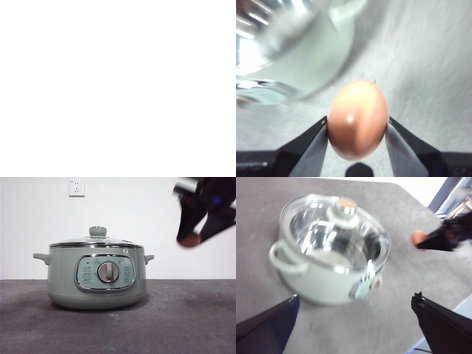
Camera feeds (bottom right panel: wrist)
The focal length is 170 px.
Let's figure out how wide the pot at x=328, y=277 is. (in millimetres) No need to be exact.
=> roughly 219 mm
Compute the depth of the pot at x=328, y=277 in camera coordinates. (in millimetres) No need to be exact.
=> roughly 297 mm
